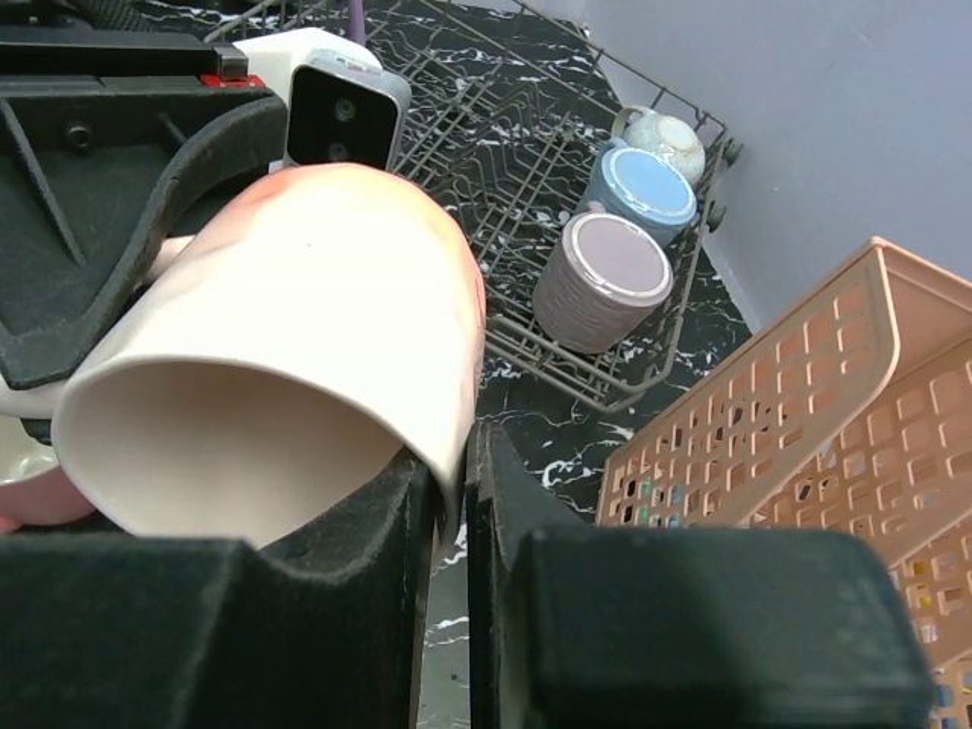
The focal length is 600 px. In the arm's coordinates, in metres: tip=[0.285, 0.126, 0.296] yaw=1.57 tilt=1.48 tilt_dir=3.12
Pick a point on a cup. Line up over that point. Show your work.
Cup: at (306, 345)
Spot straight below the gripper: (454, 437)
Gap right in the image: about -0.038 m
Gap up in the image: about -0.003 m
Image right, in the arm's axes = (cos(yaw), sin(yaw)) = (cos(1.57), sin(1.57)) = (0.001, 1.000)
Image up, in the arm's axes = (-sin(yaw), cos(yaw)) = (-1.000, 0.001)
Move = gap right * image right + gap up * image up = -0.038 * (0.001, 1.000) + (-0.003) * (-1.000, 0.001) = (0.003, -0.038) m
Target = tip + move = (0.285, 0.126) + (0.003, -0.038) = (0.288, 0.088) m
Length of the move = sqrt(0.003^2 + (-0.038)^2) = 0.038 m
Already lined up (within 0.02 m)? 0.038 >= 0.02, so no
